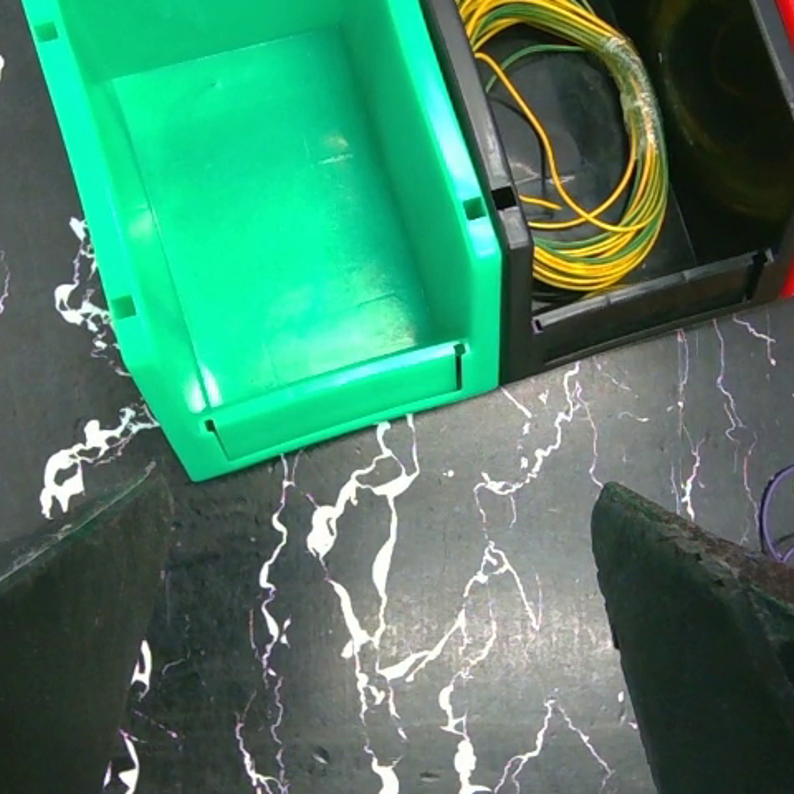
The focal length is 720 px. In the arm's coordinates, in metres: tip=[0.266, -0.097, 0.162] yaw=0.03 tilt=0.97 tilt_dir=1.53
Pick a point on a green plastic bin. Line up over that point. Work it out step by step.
Green plastic bin: at (285, 207)
Spot straight below the gripper: (344, 477)
Error right in the picture ~ -0.026 m
Error up in the picture ~ 0.112 m
Picture right, in the arm's axes = (cos(yaw), sin(yaw)) = (cos(0.03), sin(0.03)) = (1.000, 0.030)
Picture up, in the arm's axes = (-sin(yaw), cos(yaw)) = (-0.030, 1.000)
Move = error right * picture right + error up * picture up = -0.026 * (1.000, 0.030) + 0.112 * (-0.030, 1.000) = (-0.029, 0.111) m
New position = tip + move = (0.266, -0.097) + (-0.029, 0.111) = (0.237, 0.014) m
Length of the move = sqrt((-0.029)**2 + 0.111**2) = 0.115 m
Lined up before the move (within 0.02 m)? 0.115 >= 0.02, so no
